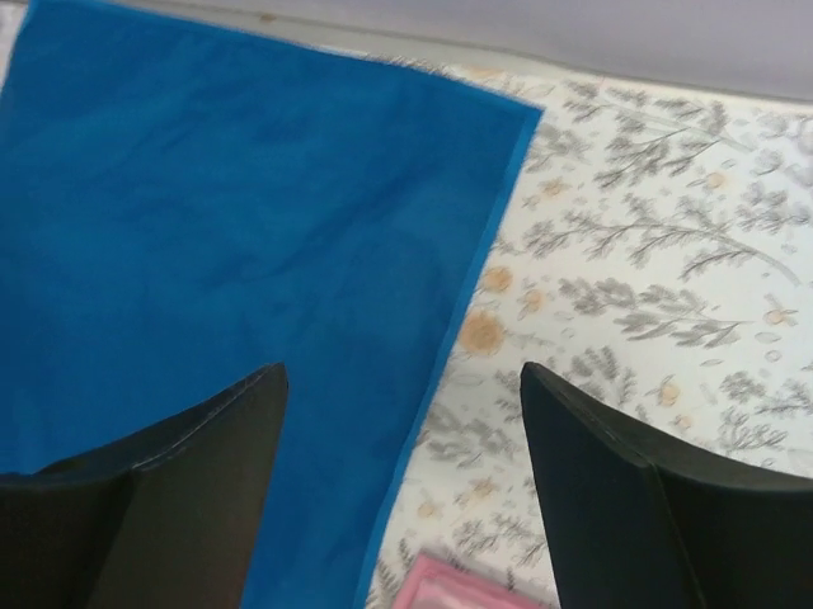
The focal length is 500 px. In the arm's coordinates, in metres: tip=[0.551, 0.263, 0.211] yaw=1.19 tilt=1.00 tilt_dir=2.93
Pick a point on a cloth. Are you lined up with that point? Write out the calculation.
Cloth: at (233, 202)
Going straight down, the gripper lands at: (478, 367)
Gap right in the image ~ -0.186 m
Gap up in the image ~ 0.127 m
Image right, in the arm's axes = (cos(yaw), sin(yaw)) = (cos(1.19), sin(1.19)) = (0.372, 0.928)
Image up, in the arm's axes = (-sin(yaw), cos(yaw)) = (-0.928, 0.372)
Move = gap right * image right + gap up * image up = -0.186 * (0.372, 0.928) + 0.127 * (-0.928, 0.372) = (-0.187, -0.125) m
Target = tip + move = (0.551, 0.263) + (-0.187, -0.125) = (0.364, 0.138) m
Length of the move = sqrt((-0.187)**2 + (-0.125)**2) = 0.225 m
Lined up (within 0.02 m)? 0.225 >= 0.02, so no
